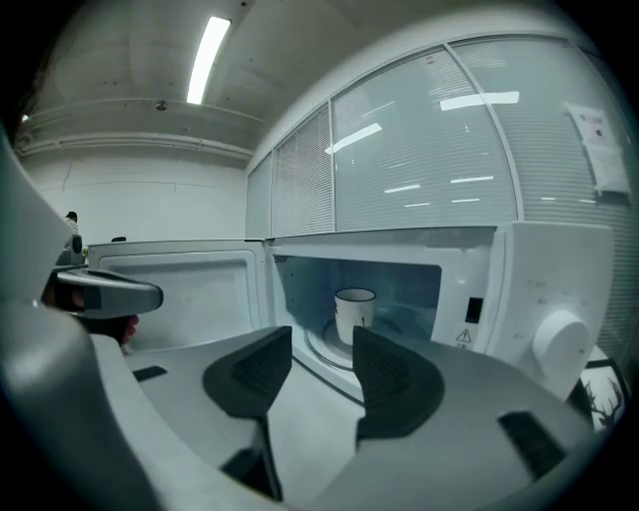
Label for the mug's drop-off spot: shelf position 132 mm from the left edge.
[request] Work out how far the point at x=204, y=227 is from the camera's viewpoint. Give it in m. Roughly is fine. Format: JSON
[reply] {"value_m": 2.3}
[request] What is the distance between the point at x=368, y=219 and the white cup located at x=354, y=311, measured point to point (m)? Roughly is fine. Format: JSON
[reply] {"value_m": 0.8}
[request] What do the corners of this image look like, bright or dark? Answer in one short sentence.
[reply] The corners of the image are dark.
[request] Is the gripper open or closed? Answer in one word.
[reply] Open
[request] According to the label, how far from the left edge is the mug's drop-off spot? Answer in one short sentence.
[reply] The drop-off spot is 132 mm from the left edge.
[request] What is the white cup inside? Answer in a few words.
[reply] Inside an open microwave
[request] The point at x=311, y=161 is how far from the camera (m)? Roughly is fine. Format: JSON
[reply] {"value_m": 1.3}
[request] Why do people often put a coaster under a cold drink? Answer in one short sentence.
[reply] A coaster protects the table from water that forms on the outside of the glass.
